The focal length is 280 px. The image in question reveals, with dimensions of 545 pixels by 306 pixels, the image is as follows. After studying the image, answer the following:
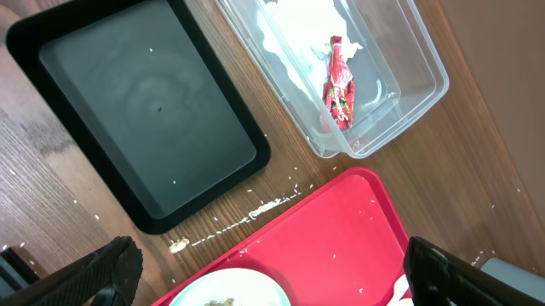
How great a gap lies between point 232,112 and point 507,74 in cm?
56.2

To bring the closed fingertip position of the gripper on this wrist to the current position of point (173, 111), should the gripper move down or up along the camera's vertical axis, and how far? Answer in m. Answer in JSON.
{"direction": "up", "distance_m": 0.089}

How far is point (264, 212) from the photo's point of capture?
0.402 meters

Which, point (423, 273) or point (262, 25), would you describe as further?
point (262, 25)

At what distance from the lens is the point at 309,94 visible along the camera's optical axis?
39.1 centimetres

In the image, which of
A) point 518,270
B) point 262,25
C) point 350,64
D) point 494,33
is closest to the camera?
point 262,25

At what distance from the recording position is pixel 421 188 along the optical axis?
0.488 m

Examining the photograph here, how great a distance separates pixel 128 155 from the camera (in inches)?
13.70

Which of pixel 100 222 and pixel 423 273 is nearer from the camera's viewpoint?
pixel 423 273

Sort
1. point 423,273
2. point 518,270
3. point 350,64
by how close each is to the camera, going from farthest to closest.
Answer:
1. point 518,270
2. point 350,64
3. point 423,273

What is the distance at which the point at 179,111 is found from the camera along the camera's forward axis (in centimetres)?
36.5

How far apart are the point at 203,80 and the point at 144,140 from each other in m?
0.110

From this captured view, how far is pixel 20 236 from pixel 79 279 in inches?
13.99

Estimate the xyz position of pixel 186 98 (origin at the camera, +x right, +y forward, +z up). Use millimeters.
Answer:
(-114, 368, 74)

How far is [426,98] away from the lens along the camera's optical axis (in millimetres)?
367

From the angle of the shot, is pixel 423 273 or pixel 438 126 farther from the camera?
pixel 438 126

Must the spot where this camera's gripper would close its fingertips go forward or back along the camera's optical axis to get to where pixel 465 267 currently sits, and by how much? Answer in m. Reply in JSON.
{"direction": "back", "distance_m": 0.026}

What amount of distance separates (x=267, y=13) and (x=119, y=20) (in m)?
0.188

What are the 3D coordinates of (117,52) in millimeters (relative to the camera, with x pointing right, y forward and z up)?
(-195, 343, 127)

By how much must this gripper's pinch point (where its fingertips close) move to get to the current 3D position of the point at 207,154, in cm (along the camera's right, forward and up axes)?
(-8.8, 28.1, 3.3)

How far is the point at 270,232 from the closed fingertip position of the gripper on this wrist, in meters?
0.319

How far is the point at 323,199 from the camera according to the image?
428mm

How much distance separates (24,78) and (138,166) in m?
0.158

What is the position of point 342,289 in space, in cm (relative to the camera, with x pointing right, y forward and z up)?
(11.2, 43.9, -21.7)

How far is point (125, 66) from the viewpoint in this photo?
346 mm

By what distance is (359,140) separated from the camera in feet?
1.337

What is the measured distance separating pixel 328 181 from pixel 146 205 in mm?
262
